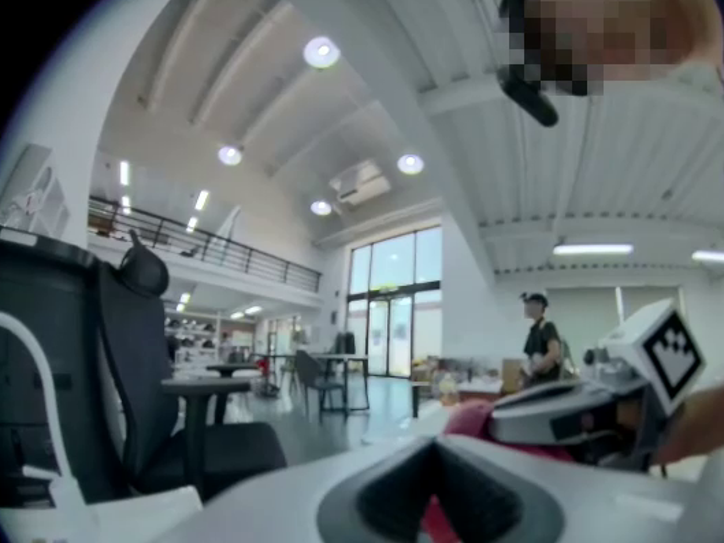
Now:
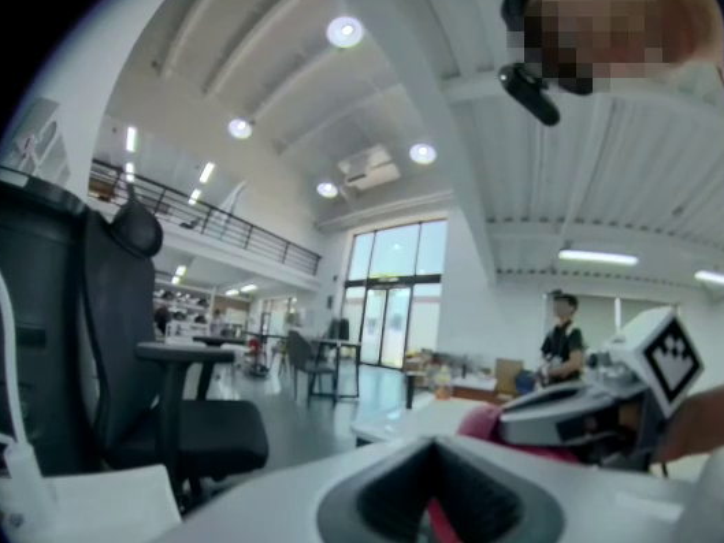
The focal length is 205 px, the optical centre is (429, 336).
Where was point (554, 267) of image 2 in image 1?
[551, 263]
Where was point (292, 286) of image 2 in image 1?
[295, 305]
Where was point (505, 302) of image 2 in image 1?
[506, 303]
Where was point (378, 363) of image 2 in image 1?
[386, 373]
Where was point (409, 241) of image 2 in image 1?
[406, 250]
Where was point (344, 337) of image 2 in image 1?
[350, 351]
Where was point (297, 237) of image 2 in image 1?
[296, 256]
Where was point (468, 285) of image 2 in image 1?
[468, 288]
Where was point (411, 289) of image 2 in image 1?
[412, 297]
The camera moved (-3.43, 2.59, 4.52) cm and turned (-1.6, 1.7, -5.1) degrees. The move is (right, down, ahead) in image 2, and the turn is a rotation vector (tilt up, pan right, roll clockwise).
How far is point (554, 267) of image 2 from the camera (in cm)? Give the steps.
Same point in image 1: (551, 263)
Lens distortion: too large to triangulate
Depth ≈ 371.8 cm
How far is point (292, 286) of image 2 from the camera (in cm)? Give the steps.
Same point in image 1: (295, 305)
Lens distortion: too large to triangulate
Depth ≈ 564.3 cm
